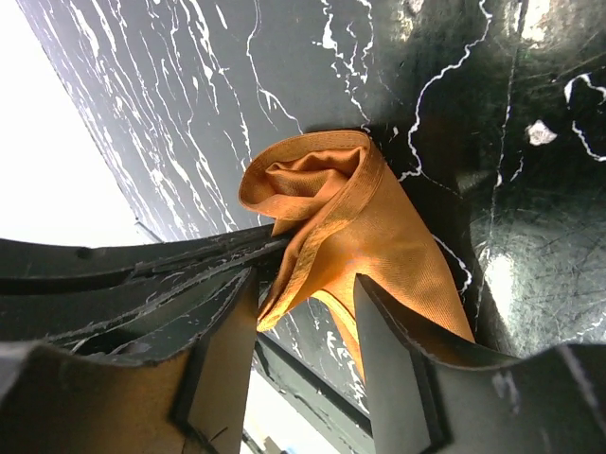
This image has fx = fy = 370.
Euclidean distance the surface at (126, 123) to the surface at (186, 259)	296 millimeters
farther item, the surface at (58, 112) vs the surface at (186, 259)	the surface at (58, 112)
extra camera distance the surface at (126, 123) compared to the surface at (509, 401)	339 millimeters
straight-line distance the surface at (368, 86) to the surface at (509, 401)	113 millimeters
the surface at (441, 228) depth estimate	138 millimeters
depth to the surface at (368, 86)	128 millimeters
the surface at (488, 65) observed depth	96 millimeters
